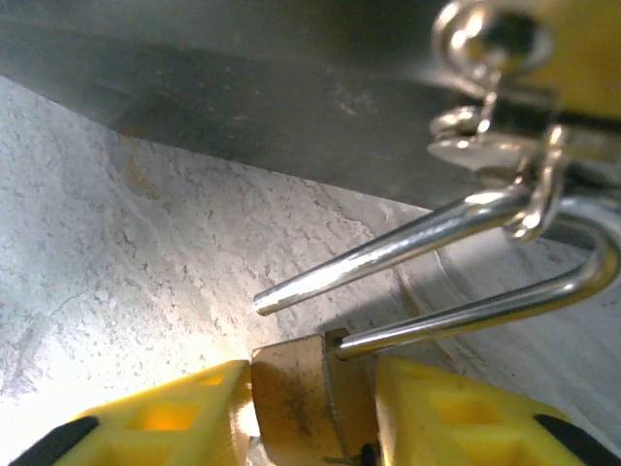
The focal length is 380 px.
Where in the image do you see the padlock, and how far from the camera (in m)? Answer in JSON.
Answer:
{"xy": [299, 393], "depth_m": 0.077}

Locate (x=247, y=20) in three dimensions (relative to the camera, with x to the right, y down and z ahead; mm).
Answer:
(-8, -26, 47)

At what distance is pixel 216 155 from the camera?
0.11 m

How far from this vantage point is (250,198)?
0.11 metres

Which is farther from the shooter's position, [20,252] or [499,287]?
[20,252]

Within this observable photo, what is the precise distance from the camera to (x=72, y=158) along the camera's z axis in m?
0.13

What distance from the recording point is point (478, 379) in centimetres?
8.9

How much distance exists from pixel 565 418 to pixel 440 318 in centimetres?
2.5

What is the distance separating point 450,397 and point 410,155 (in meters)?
0.05

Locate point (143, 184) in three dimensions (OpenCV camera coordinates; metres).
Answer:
(-0.053, -0.015, 0.119)

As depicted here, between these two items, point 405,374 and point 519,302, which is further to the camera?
point 405,374

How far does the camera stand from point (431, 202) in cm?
8.9

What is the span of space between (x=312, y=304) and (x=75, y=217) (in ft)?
0.28

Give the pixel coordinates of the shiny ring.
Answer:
[448,34]

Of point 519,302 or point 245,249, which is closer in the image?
point 519,302

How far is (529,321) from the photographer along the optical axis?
8.8 cm

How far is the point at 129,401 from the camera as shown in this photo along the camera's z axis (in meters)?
0.07

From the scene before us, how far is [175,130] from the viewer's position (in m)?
0.10

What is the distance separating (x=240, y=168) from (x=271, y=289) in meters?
0.04
